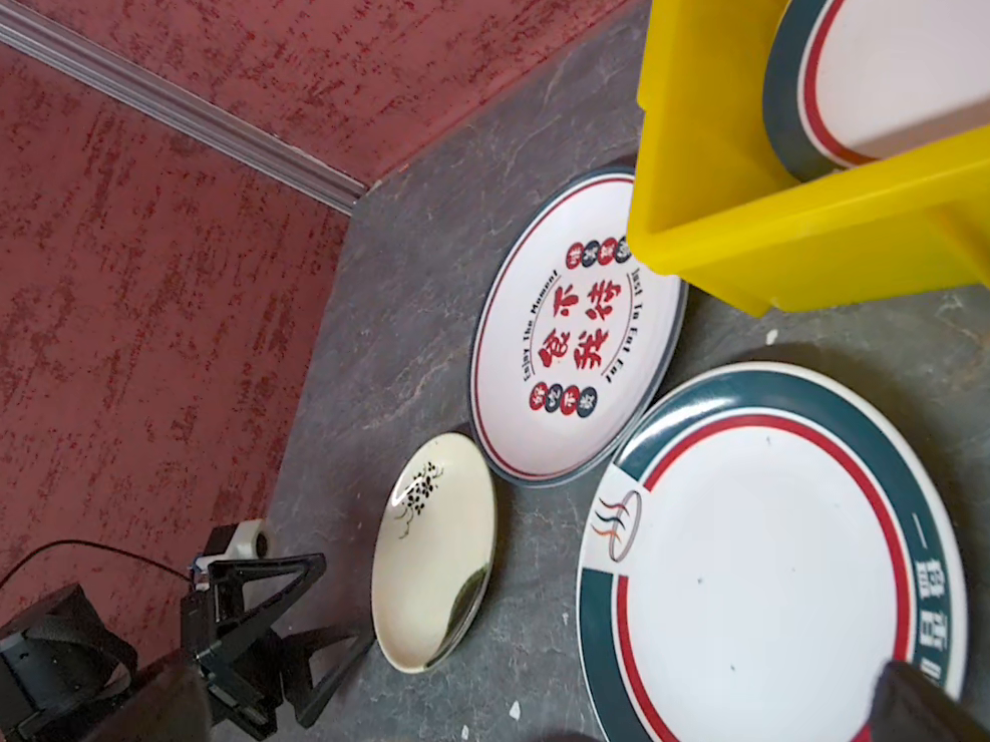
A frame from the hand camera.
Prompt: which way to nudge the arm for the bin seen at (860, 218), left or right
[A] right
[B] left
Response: [A] right

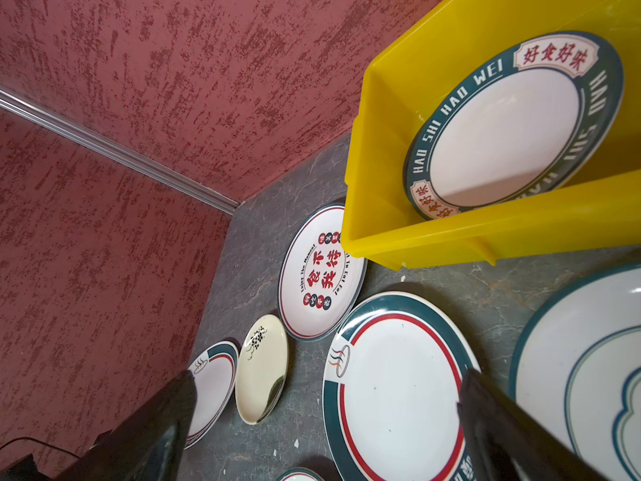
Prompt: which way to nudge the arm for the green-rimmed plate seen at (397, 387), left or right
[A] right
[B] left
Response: [A] right

